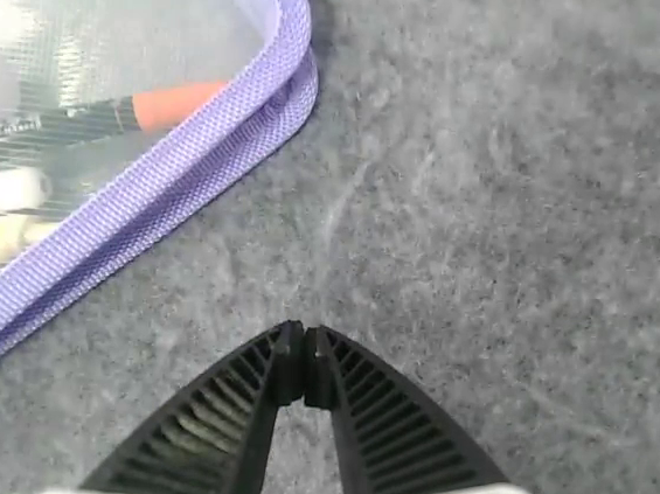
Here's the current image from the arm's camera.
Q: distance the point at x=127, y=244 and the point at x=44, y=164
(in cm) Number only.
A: 4
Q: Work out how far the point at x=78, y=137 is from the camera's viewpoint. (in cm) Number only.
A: 16
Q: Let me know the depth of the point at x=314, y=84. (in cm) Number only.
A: 15
